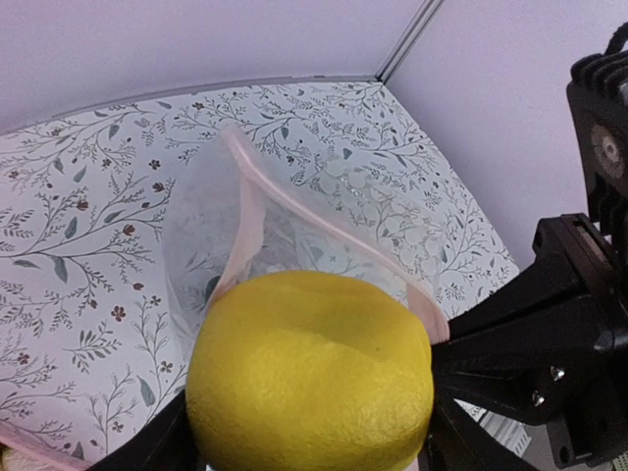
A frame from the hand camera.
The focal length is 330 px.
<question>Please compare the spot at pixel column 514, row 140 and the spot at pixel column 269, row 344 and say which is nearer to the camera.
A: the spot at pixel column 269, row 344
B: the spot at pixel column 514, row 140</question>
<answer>A</answer>
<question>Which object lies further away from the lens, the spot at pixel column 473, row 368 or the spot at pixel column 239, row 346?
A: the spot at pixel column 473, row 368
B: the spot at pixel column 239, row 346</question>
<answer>A</answer>
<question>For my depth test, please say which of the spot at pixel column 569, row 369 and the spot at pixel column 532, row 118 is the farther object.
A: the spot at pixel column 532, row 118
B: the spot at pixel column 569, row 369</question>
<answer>A</answer>
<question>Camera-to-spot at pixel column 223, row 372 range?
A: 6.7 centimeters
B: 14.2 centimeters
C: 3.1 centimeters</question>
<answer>A</answer>
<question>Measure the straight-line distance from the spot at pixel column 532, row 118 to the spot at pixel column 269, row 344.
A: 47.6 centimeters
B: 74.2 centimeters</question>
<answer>B</answer>
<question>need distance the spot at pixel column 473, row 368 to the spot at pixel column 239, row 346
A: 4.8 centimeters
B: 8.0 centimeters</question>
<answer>B</answer>
